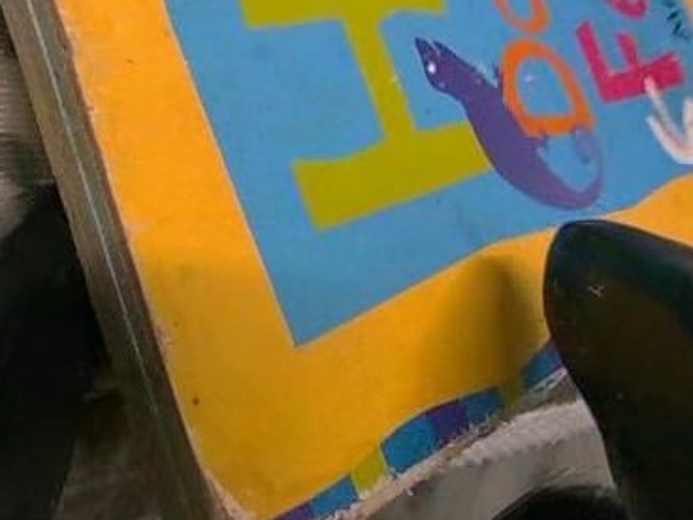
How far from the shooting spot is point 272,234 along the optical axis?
3.47 inches

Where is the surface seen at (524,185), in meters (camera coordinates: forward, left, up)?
(0.125, -0.028, 0.012)

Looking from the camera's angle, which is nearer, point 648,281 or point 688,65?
point 648,281

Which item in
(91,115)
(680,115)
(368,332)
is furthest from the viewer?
(680,115)

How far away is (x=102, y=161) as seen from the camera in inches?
2.95

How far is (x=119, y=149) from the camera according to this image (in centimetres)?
7.6

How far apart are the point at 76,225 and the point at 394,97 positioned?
5.0 centimetres

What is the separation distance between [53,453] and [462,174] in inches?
2.65

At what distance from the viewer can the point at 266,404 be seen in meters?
0.083

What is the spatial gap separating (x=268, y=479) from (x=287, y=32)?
0.055 m

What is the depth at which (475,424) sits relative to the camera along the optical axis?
0.106 m

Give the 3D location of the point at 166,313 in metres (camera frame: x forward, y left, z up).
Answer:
(0.077, 0.018, -0.005)

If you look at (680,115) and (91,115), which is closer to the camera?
(91,115)

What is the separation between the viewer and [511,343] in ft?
0.373

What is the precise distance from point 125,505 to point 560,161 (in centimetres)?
8.9

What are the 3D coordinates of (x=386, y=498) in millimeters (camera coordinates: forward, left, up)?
(94, -5, -28)

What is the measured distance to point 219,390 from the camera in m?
0.079

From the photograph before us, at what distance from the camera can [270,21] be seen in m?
0.095

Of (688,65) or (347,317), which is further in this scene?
(688,65)

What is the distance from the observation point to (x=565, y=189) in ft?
0.436

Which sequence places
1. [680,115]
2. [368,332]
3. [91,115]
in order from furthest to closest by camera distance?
[680,115] → [368,332] → [91,115]

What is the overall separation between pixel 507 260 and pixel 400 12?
4.1 centimetres

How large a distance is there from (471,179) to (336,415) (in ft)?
0.144
